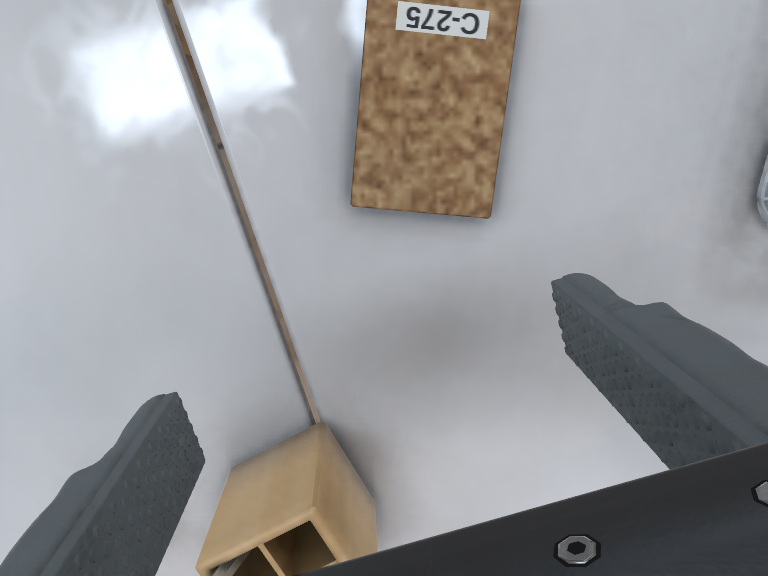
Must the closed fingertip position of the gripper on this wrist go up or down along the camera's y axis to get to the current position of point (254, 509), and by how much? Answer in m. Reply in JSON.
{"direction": "down", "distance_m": 0.086}

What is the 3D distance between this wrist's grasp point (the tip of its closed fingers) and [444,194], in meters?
0.17

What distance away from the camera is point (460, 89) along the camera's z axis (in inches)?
12.53

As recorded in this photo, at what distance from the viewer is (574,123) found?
0.34 metres

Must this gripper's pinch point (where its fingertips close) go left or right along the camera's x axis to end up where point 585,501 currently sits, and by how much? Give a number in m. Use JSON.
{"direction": "right", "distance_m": 0.025}

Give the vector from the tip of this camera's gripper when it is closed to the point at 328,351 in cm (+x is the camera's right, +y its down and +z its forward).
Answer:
(-2.9, 1.2, 18.1)

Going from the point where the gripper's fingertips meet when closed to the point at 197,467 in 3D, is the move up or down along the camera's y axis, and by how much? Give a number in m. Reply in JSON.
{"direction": "down", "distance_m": 0.027}

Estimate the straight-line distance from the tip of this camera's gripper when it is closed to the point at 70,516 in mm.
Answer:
86

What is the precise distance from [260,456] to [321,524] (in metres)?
0.09

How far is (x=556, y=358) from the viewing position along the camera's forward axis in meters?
0.37

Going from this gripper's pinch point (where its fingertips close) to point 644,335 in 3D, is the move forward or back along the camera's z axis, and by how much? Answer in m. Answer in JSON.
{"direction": "back", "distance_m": 0.056}

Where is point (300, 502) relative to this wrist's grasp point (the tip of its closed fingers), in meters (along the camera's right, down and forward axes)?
(-0.037, 0.077, 0.116)

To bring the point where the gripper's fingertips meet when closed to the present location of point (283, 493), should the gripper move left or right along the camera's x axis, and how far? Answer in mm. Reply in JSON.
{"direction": "left", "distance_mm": 47}

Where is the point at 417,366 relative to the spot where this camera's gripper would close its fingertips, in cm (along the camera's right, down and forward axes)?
(2.3, 2.1, 18.5)

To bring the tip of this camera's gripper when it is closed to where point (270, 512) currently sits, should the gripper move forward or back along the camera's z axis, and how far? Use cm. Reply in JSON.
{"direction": "forward", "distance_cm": 12.2}

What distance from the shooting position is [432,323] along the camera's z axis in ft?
1.19

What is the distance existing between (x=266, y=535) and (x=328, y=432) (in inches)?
3.36

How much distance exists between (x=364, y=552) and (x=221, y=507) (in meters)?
0.08

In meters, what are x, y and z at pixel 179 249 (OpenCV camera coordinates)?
(-0.112, -0.021, 0.345)

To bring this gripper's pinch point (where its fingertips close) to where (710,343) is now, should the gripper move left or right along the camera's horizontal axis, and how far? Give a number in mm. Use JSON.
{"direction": "right", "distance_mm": 64}
